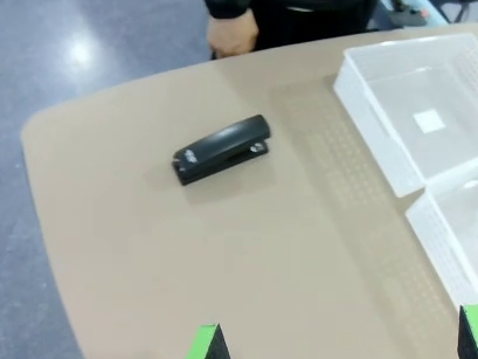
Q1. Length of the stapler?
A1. ~11.8cm

